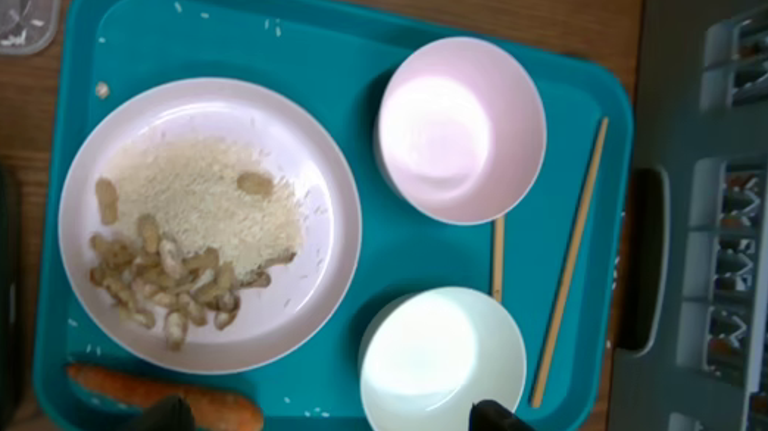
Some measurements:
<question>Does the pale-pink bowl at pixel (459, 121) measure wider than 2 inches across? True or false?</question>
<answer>True.</answer>
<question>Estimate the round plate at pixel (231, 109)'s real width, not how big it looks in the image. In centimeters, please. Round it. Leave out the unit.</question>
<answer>19</answer>
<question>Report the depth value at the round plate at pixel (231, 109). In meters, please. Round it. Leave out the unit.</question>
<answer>0.31</answer>
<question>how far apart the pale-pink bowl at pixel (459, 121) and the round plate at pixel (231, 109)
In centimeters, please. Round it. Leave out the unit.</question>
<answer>16</answer>
